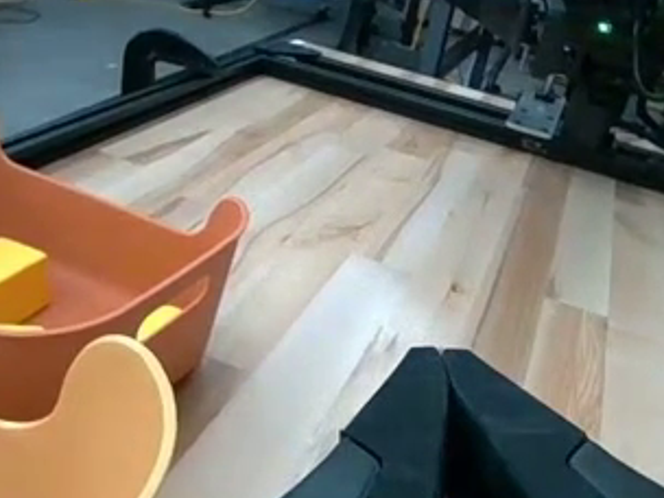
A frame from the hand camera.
Which is the far one, the spot at pixel (x=204, y=243) or the spot at pixel (x=461, y=394)? Use a full sentence. Answer: Of the spot at pixel (x=204, y=243) and the spot at pixel (x=461, y=394), the more distant from the viewpoint is the spot at pixel (x=204, y=243).
Which is the far one, the spot at pixel (x=217, y=261) or the spot at pixel (x=577, y=422)? Use a full sentence. Answer: Of the spot at pixel (x=217, y=261) and the spot at pixel (x=577, y=422), the more distant from the viewpoint is the spot at pixel (x=577, y=422).
Which is the far one, the spot at pixel (x=9, y=354) or the spot at pixel (x=433, y=405)? Use a full sentence. Answer: Of the spot at pixel (x=9, y=354) and the spot at pixel (x=433, y=405), the more distant from the viewpoint is the spot at pixel (x=9, y=354).
